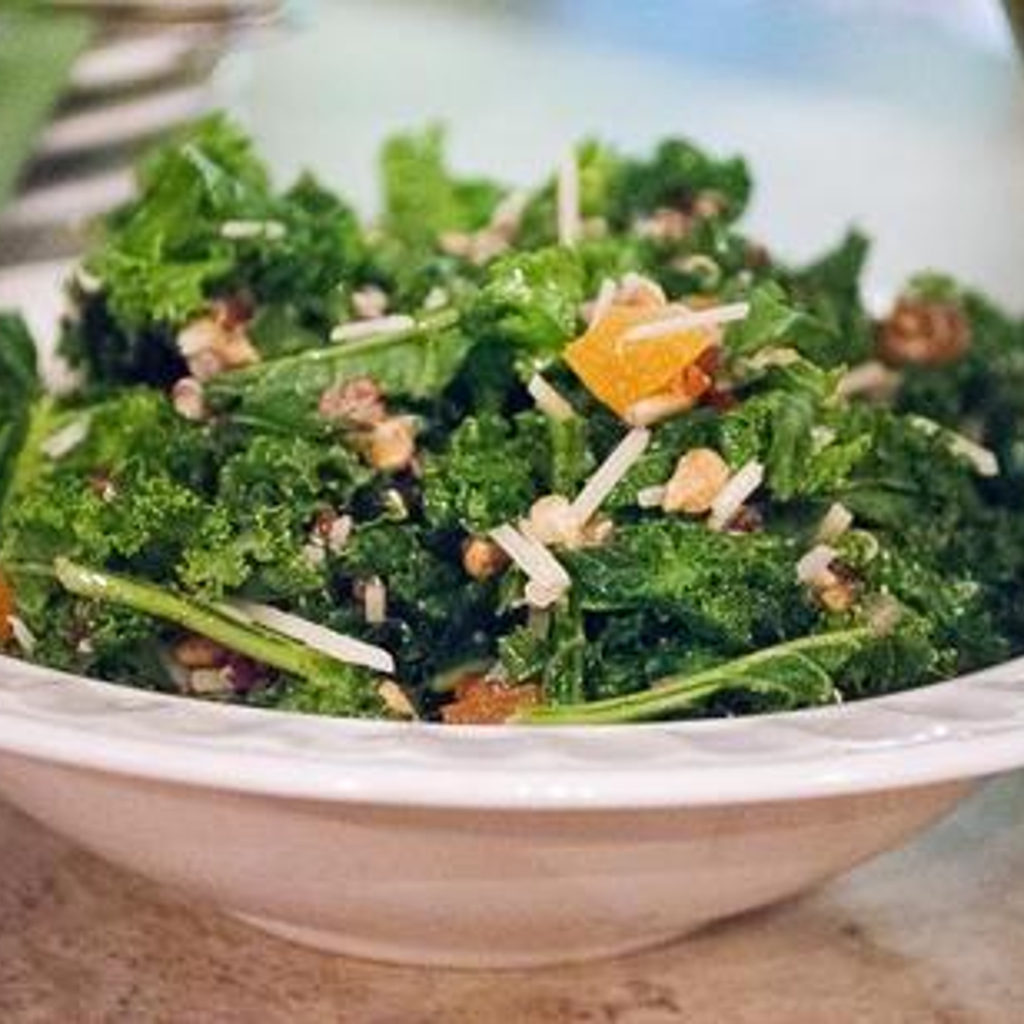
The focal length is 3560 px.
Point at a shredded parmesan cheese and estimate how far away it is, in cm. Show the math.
Pixel: (314, 636)
Edge pixels: (221, 606), (393, 666)
Size in the image = sqrt((393 - 221)^2 + (666 - 606)^2) = 182 px
Real size: about 3.0 cm
Depth = focal length * real size / size in the image = 3560 * 3.0 / 182 = 58.7 cm
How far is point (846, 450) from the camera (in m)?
0.61
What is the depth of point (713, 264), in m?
0.68
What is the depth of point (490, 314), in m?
0.61
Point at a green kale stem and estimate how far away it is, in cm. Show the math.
Pixel: (719, 679)
Edge pixels: (520, 723), (872, 636)
Size in the image = sqrt((872 - 520)^2 + (723 - 636)^2) = 363 px
Real size: about 5.8 cm
Depth = focal length * real size / size in the image = 3560 * 5.8 / 363 = 56.9 cm
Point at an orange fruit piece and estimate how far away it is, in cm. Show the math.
Pixel: (636, 357)
Edge pixels: (570, 367), (713, 340)
Size in the image = sqrt((713 - 570)^2 + (367 - 340)^2) = 146 px
Real size: about 2.5 cm
Depth = focal length * real size / size in the image = 3560 * 2.5 / 146 = 61.0 cm
